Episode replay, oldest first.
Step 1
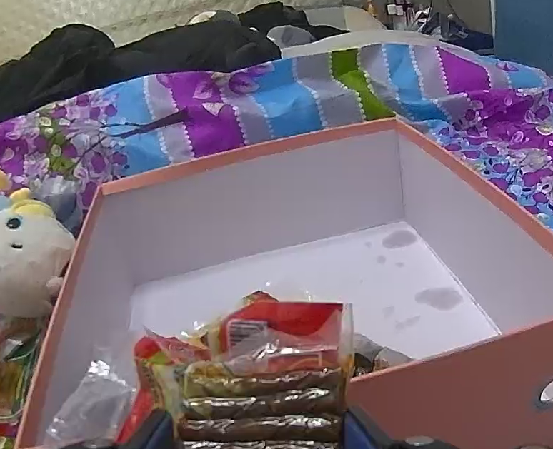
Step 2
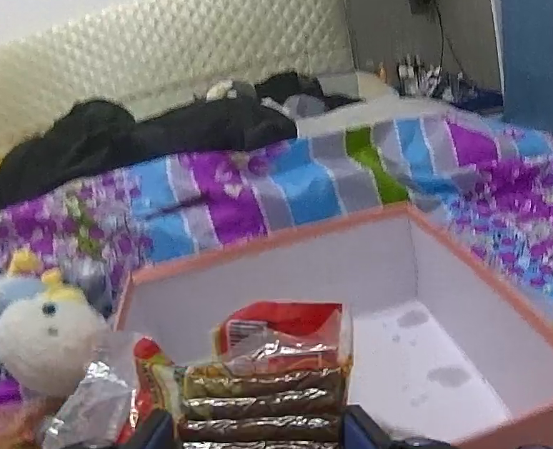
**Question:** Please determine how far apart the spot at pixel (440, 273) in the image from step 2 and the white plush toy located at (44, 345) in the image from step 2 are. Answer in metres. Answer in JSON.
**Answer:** {"result_m": 0.400}

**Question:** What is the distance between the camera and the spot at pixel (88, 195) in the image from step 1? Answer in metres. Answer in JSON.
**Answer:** {"result_m": 0.716}

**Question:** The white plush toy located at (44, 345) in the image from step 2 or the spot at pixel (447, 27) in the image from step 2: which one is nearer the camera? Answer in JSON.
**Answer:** {"result": "white plush toy located at (44, 345) in the image from step 2"}

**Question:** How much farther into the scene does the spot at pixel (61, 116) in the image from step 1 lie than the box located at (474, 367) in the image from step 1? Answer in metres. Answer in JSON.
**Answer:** {"result_m": 0.556}

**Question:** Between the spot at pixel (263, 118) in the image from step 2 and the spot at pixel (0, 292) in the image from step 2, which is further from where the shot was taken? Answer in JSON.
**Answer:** {"result": "spot at pixel (263, 118) in the image from step 2"}

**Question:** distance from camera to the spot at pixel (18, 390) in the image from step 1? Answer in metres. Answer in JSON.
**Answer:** {"result_m": 0.404}

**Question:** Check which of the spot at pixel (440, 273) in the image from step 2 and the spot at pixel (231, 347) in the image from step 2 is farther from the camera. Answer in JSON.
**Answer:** {"result": "spot at pixel (440, 273) in the image from step 2"}

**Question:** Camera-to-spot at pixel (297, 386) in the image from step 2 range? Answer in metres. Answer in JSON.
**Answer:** {"result_m": 0.142}

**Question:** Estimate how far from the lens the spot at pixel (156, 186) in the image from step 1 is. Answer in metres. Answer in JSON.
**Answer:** {"result_m": 0.514}

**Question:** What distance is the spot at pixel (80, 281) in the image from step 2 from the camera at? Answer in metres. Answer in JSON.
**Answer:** {"result_m": 0.682}

